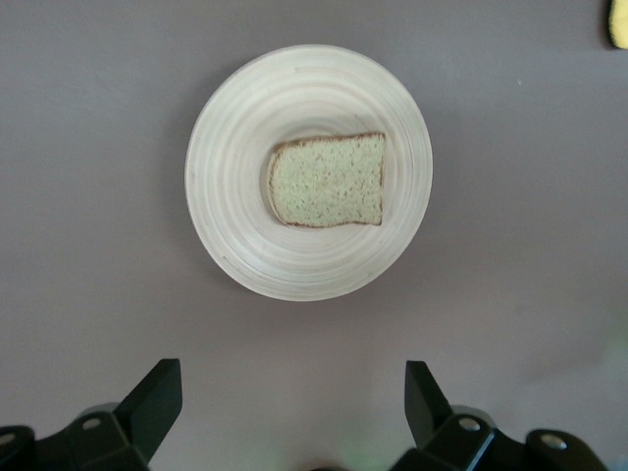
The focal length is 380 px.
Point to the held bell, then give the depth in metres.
Not in frame.

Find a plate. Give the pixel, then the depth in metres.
(231, 177), 0.438 meters

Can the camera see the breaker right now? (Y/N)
N.

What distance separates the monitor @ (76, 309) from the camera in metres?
No monitor in view.

